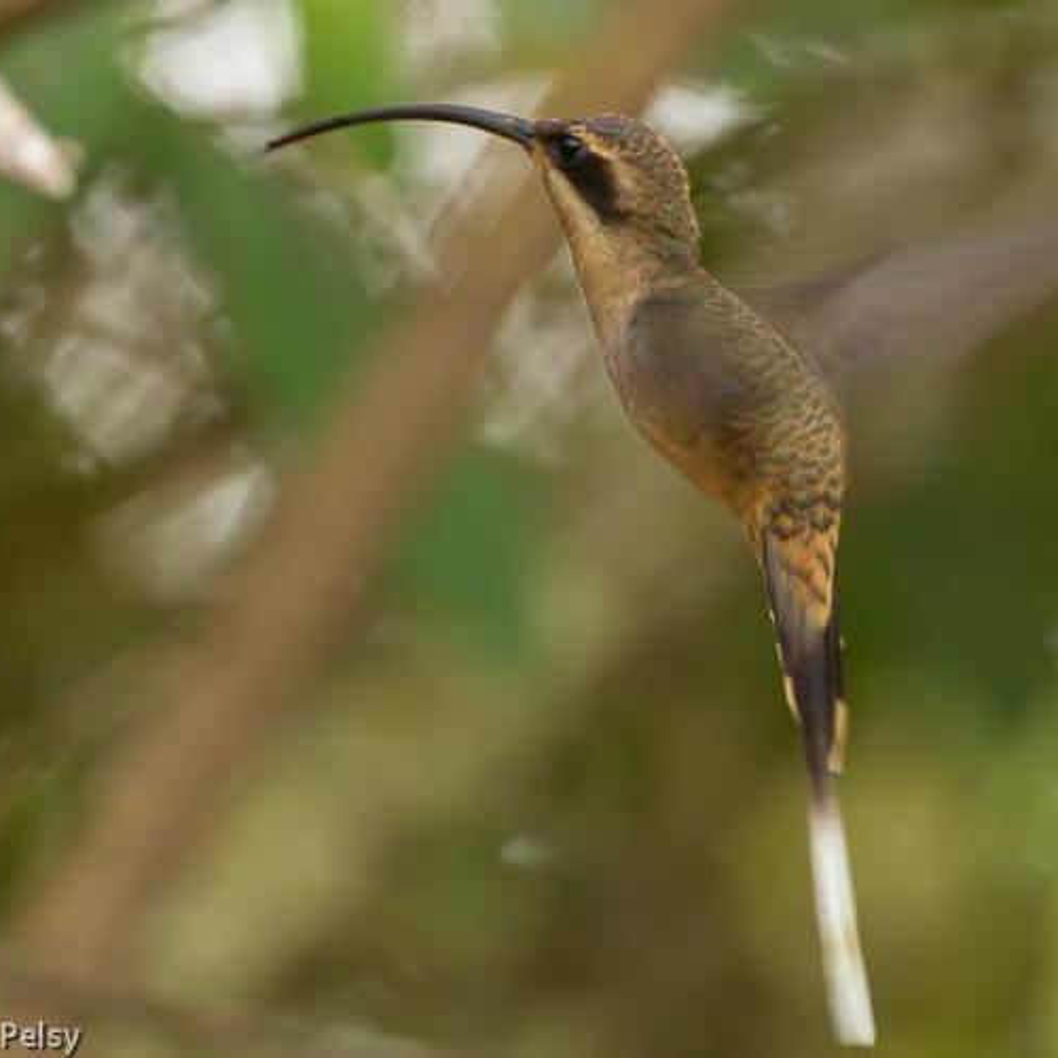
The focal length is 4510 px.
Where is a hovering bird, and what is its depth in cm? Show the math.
Position in the image: (769, 396)
Endpoints: (642, 123), (870, 1044)
Size in the image = √((870 − 642)² + (1044 − 123)²) = 949 px
Real size ≈ 13.2 cm
Depth = focal length × real size ÷ size in the image = 4510 × 13.2 ÷ 949 = 62.7 cm
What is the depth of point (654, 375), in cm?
60.4
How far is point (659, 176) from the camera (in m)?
0.619
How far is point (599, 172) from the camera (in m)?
0.601
